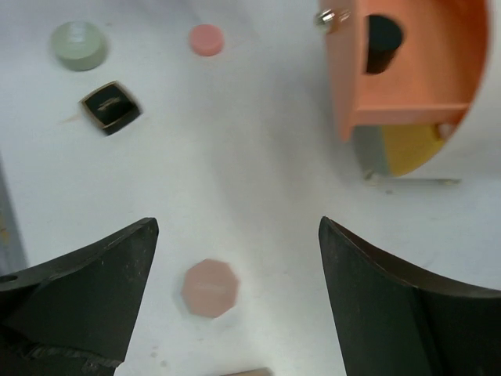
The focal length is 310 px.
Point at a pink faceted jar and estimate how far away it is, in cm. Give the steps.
Pixel: (210, 287)
Endpoints: (204, 316), (215, 260)
Size in the image = √((215 - 204)² + (316 - 260)²) = 57 px
Physical size ≈ 6.3 cm
Distance from the camera = focal length · physical size / size in the image = 310 · 6.3 / 57 = 34.3 cm
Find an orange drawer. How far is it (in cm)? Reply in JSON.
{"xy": [407, 78], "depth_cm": 29.1}
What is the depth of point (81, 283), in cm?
8.5
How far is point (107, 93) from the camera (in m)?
0.44
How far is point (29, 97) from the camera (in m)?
0.45
